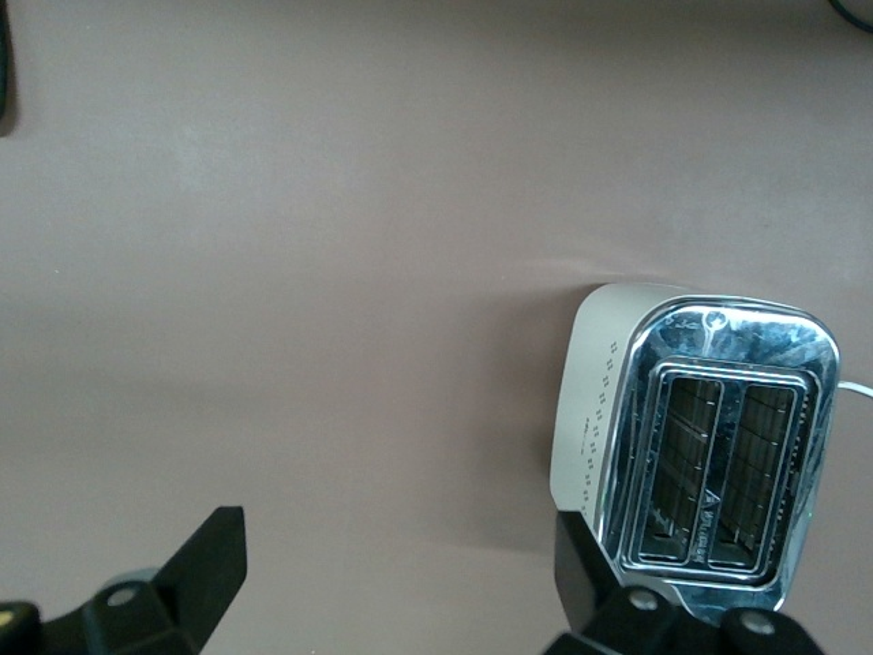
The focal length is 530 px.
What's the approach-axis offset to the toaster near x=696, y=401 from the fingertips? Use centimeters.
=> 21.0 cm or so.
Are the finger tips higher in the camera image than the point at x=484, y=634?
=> Yes.
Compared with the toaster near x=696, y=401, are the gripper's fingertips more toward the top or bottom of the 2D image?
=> The gripper's fingertips are closer to the bottom edge than the toaster near x=696, y=401.
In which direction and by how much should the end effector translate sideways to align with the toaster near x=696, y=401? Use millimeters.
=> My estimate is 196 mm right.
